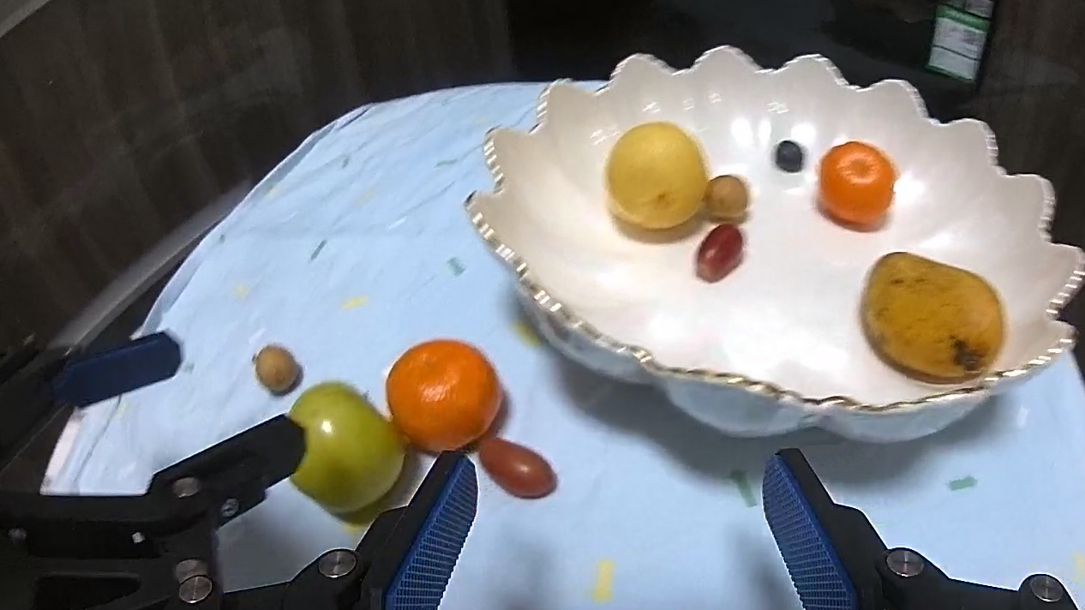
The lemon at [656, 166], as compared with the tangerine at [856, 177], is found further to the left in the image.
The answer for where the tangerine is vertically in the image relative to the white scalloped bowl at [765, 351] is up.
To reach the horizontal middle of the picture, the white scalloped bowl at [765, 351] must slide left.
